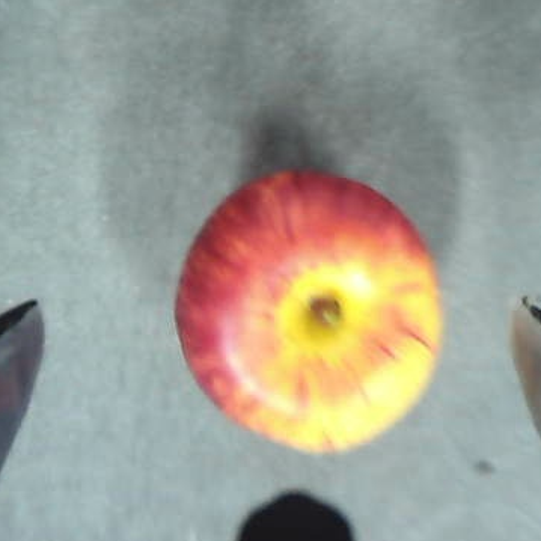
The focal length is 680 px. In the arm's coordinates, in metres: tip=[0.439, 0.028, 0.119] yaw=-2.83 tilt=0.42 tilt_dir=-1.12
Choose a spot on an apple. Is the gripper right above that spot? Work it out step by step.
Apple: at (312, 308)
Spot straight below the gripper: (293, 297)
Gap right in the picture ≈ 0.004 m
Gap up in the picture ≈ -0.002 m
Picture right, in the arm's axes = (cos(yaw), sin(yaw)) = (cos(-2.83), sin(-2.83)) = (-0.952, -0.307)
Picture up, in the arm's axes = (-sin(yaw), cos(yaw)) = (0.307, -0.952)
Move = gap right · picture right + gap up · picture up = 0.004 · (-0.952, -0.307) + (-0.002) · (0.307, -0.952) = (-0.004, 0.001) m
Target = tip + move = (0.439, 0.028) + (-0.004, 0.001) = (0.435, 0.029) m
Distance to move = √((-0.004)² + 0.001²) = 0.004 m
Lined up (within 0.02 m)? 0.004 < 0.02, so yes
